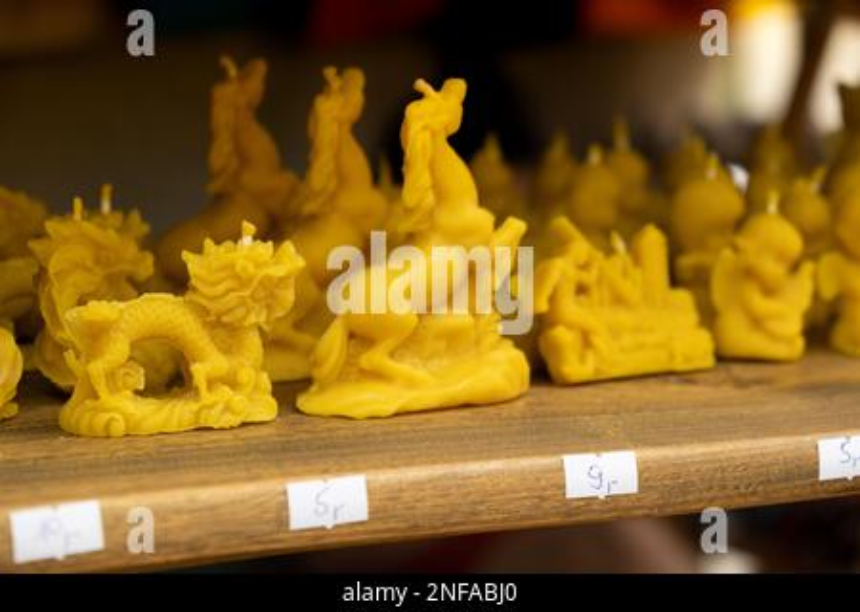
**farther from camera: the small white tag located at (56, 530) or the yellow figurine located at (415, 331)?**
the yellow figurine

**Between the small white tag located at (56, 530) and the yellow figurine located at (415, 331), how far is it in centimetres?**
15.0 cm

**Quick question, how long is the small white tag located at (56, 530) in centimetres?**
2.4 cm

**I'd like the real length of the yellow figurine located at (415, 331), please. [centimetres]**
10.6 cm

